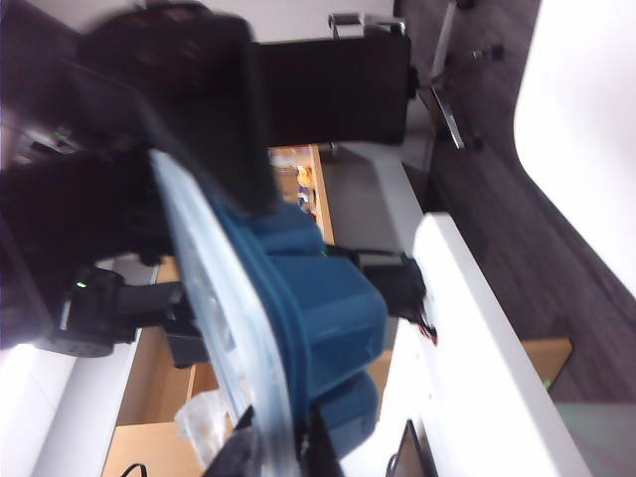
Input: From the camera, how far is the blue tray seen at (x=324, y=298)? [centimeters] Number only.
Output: 10.6
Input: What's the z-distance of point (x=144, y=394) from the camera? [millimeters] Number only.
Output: 3162
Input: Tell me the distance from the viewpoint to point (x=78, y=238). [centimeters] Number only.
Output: 18.5
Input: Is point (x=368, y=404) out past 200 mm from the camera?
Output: no
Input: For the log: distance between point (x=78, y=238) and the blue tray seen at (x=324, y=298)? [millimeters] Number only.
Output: 128
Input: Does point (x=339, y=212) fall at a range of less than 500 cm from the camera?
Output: yes
